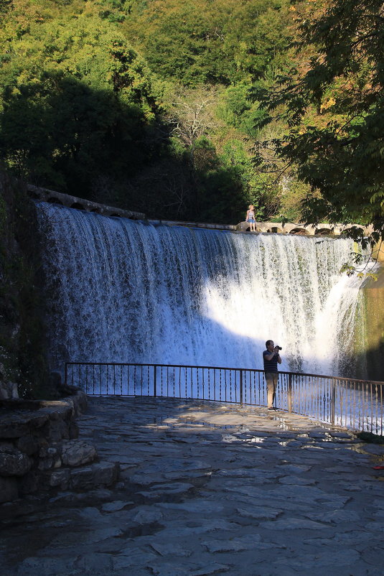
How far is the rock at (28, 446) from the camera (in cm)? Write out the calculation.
Edge pixels: (16, 445), (38, 445)
Real size ≈ 24.6 cm
Apparent size = 38 − 16 = 22 px
Focal length ≈ 620 px
Depth = focal length × real size ÷ apparent size = 620 × 24.6 ÷ 22 = 693.3 cm
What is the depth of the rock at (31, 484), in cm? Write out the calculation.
Edge pixels: (30, 471), (30, 494)
Real size ≈ 24.4 cm
Apparent size = 494 − 471 = 23 px
Depth = focal length × real size ÷ apparent size = 620 × 24.4 ÷ 23 = 657.7 cm
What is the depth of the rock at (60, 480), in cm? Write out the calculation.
Edge pixels: (60, 468), (60, 490)
Real size ≈ 23.7 cm
Apparent size = 490 − 468 = 22 px
Depth = focal length × real size ÷ apparent size = 620 × 23.7 ÷ 22 = 667.9 cm
